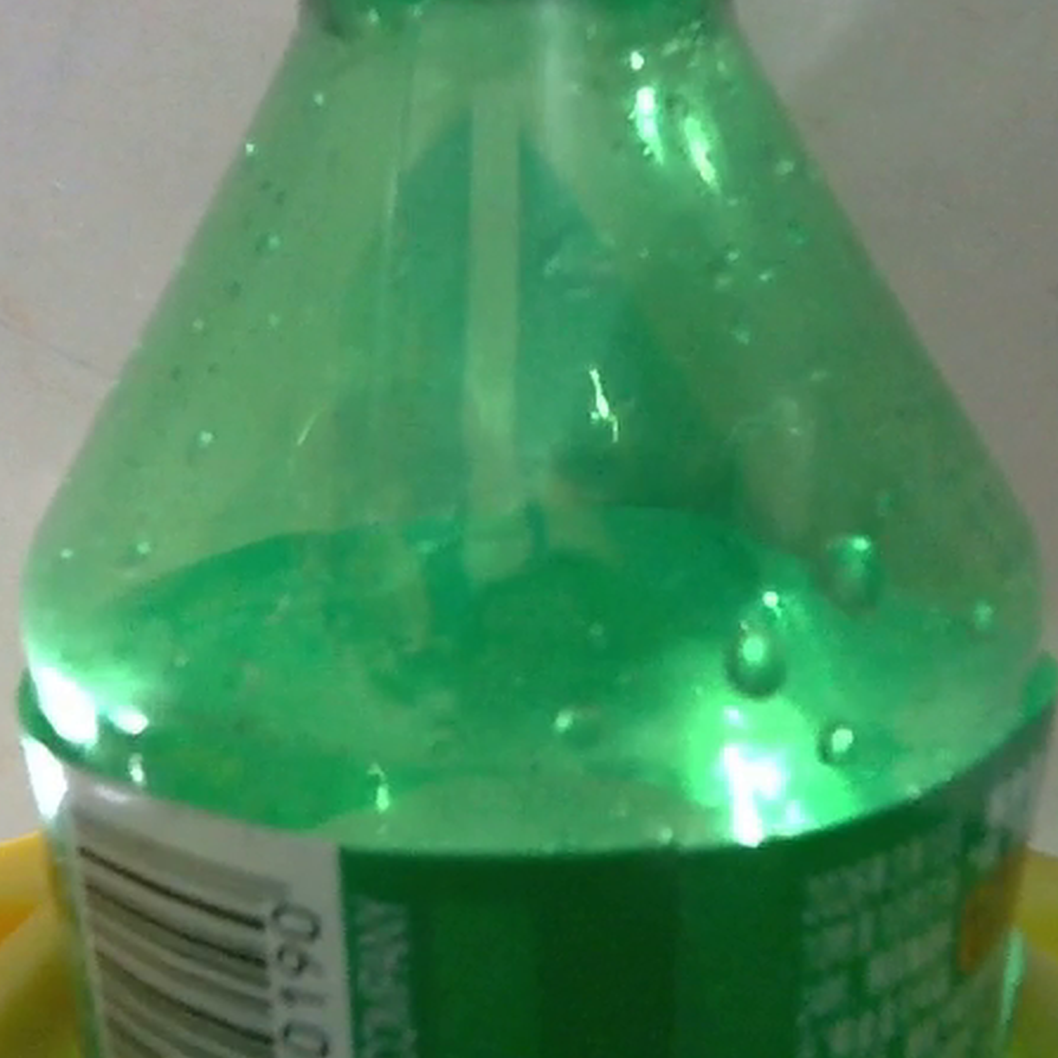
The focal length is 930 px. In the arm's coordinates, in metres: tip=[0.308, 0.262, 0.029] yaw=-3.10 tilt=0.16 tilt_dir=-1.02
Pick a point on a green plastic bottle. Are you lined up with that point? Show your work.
Green plastic bottle: at (540, 384)
Where the gripper would land: (528, 771)
Offset right in the image ≈ 0.001 m
Offset up in the image ≈ 0.046 m
Image right, in the arm's axes = (cos(yaw), sin(yaw)) = (cos(-3.10), sin(-3.10)) = (-0.999, -0.042)
Image up, in the arm's axes = (-sin(yaw), cos(yaw)) = (0.042, -0.999)
Move = offset right × image right + offset up × image up = 0.001 × (-0.999, -0.042) + 0.046 × (0.042, -0.999) = (0.001, -0.046) m
New position = tip + move = (0.308, 0.262) + (0.001, -0.046) = (0.309, 0.216) m
Length of the move = √(0.001² + (-0.046)²) = 0.046 m
Lined up (within 0.02 m)? 0.046 ≥ 0.02, so no
